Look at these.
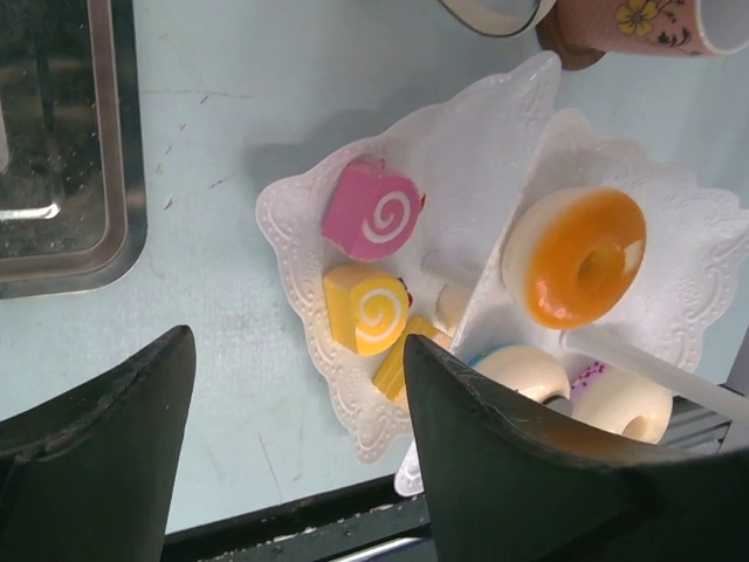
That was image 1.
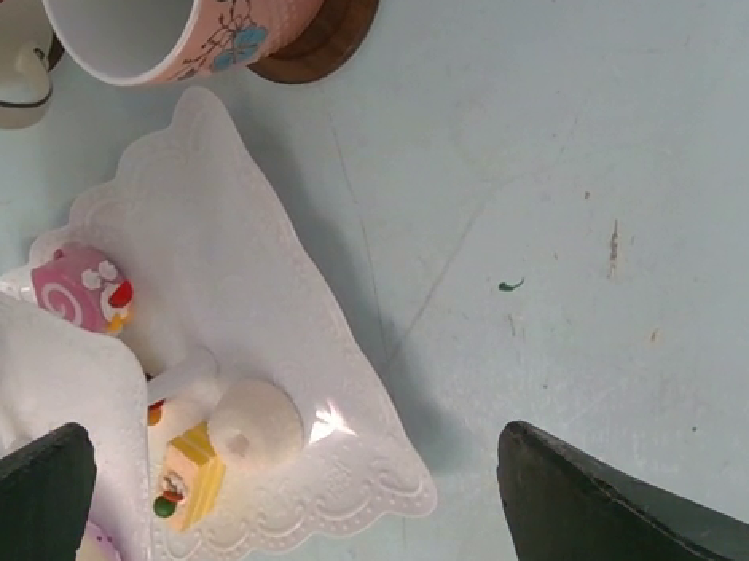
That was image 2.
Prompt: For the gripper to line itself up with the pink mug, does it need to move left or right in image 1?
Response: Right

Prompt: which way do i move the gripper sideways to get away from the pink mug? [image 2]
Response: Right

